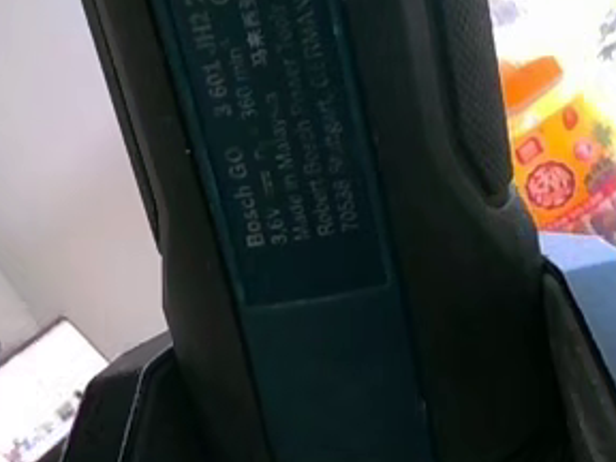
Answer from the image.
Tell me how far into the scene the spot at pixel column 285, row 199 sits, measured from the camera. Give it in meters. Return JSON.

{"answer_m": 0.066}

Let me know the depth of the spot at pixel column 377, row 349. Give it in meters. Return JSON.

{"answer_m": 0.070}

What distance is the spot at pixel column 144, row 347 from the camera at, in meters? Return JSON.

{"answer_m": 0.085}

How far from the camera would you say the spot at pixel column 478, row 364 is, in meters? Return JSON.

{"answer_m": 0.072}

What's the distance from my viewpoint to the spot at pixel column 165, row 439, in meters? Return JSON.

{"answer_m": 0.073}

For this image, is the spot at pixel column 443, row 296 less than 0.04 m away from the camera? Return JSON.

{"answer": false}

